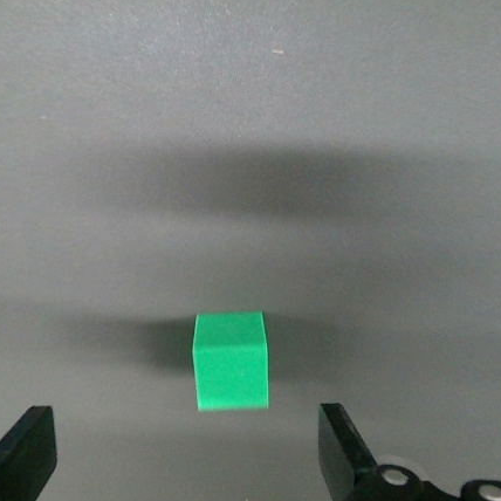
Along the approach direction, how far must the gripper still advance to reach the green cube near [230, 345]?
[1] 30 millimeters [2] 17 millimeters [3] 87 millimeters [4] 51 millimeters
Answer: [4]
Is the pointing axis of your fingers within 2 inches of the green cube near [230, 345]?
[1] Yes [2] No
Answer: [1]
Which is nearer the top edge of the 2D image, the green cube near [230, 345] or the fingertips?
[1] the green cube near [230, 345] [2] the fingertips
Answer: [1]
